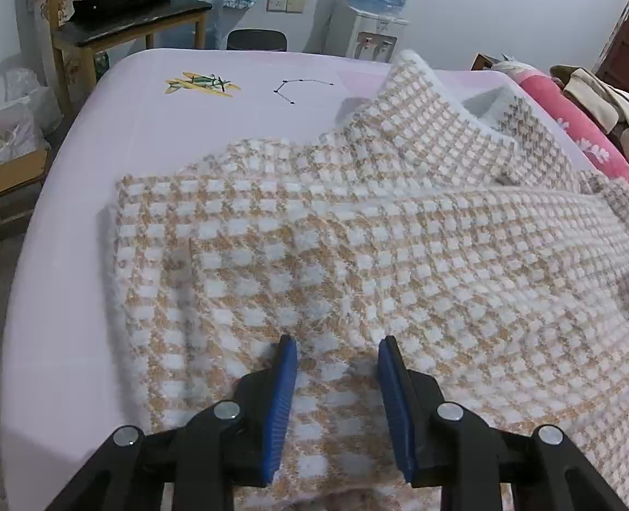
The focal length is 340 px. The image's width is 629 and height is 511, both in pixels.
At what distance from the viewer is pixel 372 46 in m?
1.28

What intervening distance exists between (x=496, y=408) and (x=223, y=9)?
1558mm

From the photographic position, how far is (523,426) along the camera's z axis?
0.11 metres

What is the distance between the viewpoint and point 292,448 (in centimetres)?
8.9

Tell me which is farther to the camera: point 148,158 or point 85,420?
point 148,158

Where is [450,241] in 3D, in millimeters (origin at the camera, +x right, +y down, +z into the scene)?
(69, -8, 161)

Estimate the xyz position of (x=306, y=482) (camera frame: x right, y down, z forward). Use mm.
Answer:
(-3, 66, 83)

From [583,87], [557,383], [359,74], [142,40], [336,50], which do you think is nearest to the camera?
[557,383]

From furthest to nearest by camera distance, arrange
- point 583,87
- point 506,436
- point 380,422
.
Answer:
point 583,87
point 380,422
point 506,436

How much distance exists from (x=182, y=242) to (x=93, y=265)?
0.06 metres

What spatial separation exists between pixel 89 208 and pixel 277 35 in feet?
4.29

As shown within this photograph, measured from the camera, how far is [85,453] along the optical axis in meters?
0.10

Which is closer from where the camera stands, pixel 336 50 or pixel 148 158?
pixel 148 158

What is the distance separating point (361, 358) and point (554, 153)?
293 millimetres

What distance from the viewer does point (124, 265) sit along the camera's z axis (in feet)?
0.45

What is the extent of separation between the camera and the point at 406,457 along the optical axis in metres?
0.07

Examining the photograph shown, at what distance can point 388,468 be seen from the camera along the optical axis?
89 millimetres

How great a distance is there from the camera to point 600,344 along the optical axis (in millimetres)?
135

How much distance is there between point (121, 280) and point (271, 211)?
0.08 meters

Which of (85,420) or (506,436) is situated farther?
(85,420)

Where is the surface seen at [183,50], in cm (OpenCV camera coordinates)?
(-15.2, -23.5, 31.4)

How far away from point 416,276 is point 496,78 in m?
0.45

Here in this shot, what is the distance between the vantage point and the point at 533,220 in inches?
7.07
